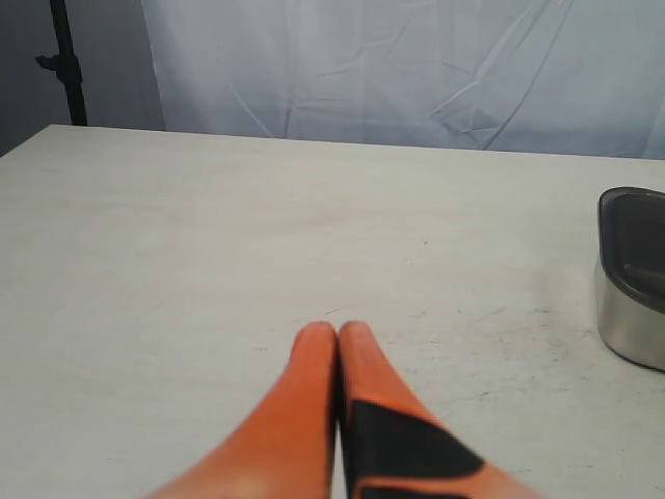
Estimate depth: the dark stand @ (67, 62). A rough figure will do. Approximately 721 millimeters.
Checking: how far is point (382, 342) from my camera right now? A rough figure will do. 383 millimeters.
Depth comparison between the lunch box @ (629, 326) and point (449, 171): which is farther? It would be point (449, 171).
